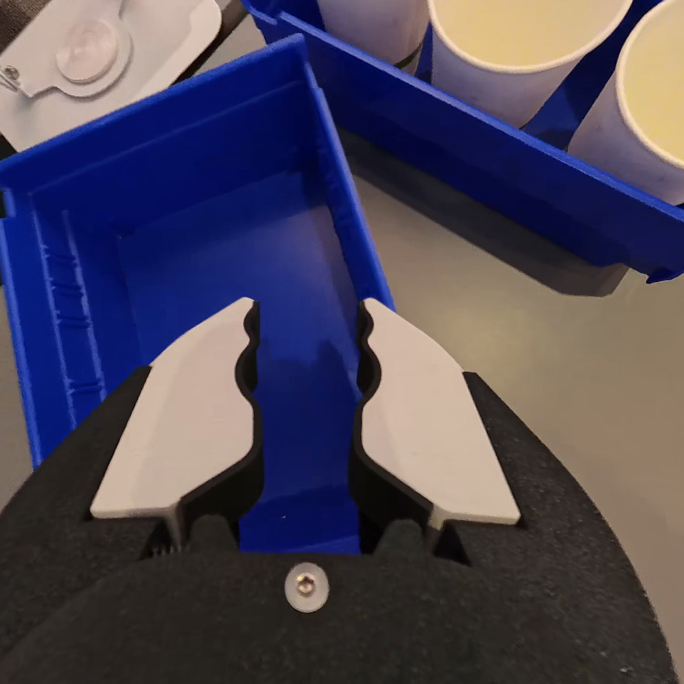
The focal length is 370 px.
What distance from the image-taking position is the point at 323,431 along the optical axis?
0.929 feet

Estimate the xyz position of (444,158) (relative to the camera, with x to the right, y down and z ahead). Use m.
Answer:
(0.066, -0.121, 0.247)

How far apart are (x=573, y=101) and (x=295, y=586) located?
13.89 inches

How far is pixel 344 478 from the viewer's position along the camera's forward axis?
28.0cm

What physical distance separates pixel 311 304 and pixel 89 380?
16.5 centimetres

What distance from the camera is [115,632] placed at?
4.4cm

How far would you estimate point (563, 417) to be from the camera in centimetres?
27.0

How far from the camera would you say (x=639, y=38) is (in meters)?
0.173

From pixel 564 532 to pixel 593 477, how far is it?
0.246 m

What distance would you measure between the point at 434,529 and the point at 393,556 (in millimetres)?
11

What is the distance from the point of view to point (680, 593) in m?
0.258

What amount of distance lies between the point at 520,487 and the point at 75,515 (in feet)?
0.250

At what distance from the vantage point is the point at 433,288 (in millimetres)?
283

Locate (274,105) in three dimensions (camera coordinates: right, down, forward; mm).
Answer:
(-45, -153, 231)

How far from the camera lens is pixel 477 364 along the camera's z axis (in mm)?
277

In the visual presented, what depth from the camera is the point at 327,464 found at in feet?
0.923

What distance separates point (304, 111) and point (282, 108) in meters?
0.015

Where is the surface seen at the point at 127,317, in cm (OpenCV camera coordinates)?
(-18.0, -2.0, 29.4)
